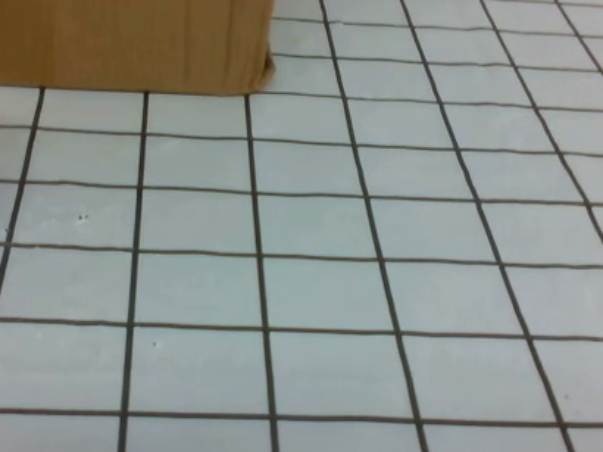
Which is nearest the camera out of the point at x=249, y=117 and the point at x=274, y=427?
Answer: point at x=274, y=427
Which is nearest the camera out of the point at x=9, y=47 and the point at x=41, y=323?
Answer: point at x=41, y=323
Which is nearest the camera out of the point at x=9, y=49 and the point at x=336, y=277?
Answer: point at x=336, y=277
